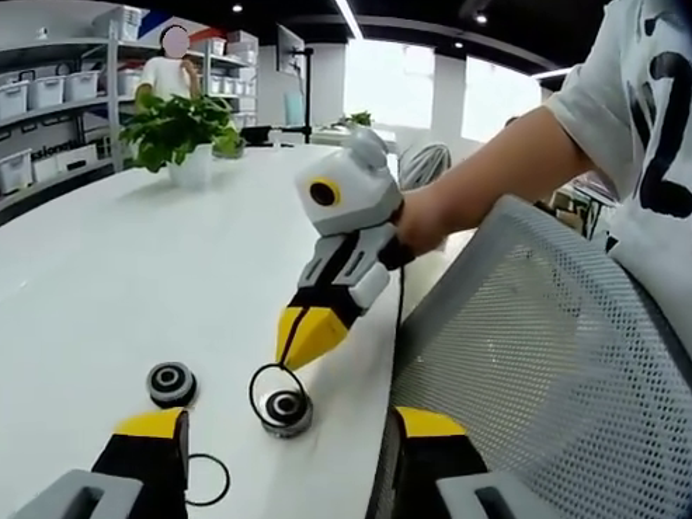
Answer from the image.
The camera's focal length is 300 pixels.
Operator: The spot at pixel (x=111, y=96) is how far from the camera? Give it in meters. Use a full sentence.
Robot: The spot at pixel (x=111, y=96) lies at roughly 1.539 m from the camera.
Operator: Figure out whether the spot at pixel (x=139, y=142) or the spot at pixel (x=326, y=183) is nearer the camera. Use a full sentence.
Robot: Of the spot at pixel (x=139, y=142) and the spot at pixel (x=326, y=183), the one nearer the lens is the spot at pixel (x=326, y=183).
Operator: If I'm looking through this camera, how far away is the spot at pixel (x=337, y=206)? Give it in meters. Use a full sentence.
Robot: Measured from the camera, the spot at pixel (x=337, y=206) is 0.238 m away.
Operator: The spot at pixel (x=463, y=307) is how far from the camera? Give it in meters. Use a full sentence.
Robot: Looking through the camera, the spot at pixel (x=463, y=307) is about 0.275 m away.
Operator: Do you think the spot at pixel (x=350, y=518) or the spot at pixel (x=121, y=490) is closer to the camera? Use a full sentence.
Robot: In this photo, of the spot at pixel (x=350, y=518) and the spot at pixel (x=121, y=490), the one closer to the camera is the spot at pixel (x=121, y=490).
